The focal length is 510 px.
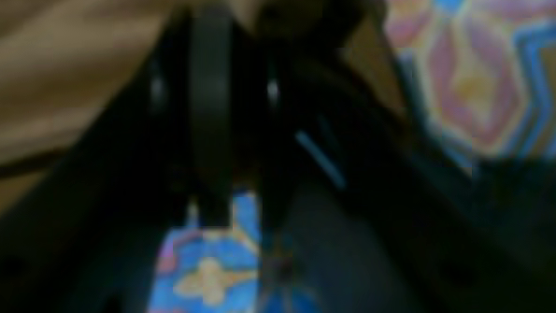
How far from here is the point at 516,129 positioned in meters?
0.143

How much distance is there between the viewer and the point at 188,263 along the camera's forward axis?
0.150m

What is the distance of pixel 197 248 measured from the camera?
150 mm

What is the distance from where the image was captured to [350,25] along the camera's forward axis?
147 mm

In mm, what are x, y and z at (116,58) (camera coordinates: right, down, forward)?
(-42, -26, 129)

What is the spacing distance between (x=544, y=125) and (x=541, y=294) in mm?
96

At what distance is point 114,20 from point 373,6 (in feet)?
0.242

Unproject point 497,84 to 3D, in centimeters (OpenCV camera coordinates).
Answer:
(5.9, -2.0, 14.4)

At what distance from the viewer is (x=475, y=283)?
0.059 meters

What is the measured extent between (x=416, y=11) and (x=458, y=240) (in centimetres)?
9.8

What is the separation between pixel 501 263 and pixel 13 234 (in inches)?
2.24

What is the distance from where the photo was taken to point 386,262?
64mm

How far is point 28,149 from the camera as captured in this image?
137 millimetres

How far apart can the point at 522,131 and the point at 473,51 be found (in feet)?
0.081

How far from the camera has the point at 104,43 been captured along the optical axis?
130 mm

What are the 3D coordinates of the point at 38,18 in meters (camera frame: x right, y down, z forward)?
(-0.068, -0.039, 0.136)

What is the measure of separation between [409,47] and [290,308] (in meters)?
0.080

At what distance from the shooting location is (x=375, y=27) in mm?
147
